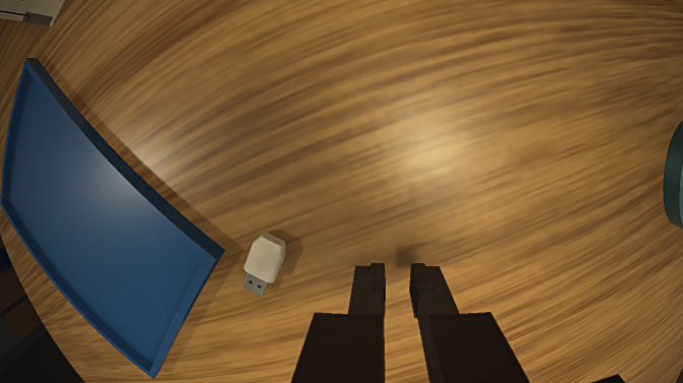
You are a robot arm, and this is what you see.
Q: How much left-right adjustment before the fingers are lined up with the plug?
1) right by 6 cm
2) left by 6 cm
A: 2
Q: How much left-right adjustment before the fingers are lined up with the tray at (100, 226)?
1) left by 19 cm
2) right by 19 cm
A: 1
Q: Find the distance between the tray and the camera.
1) 14 cm
2) 31 cm
A: 1
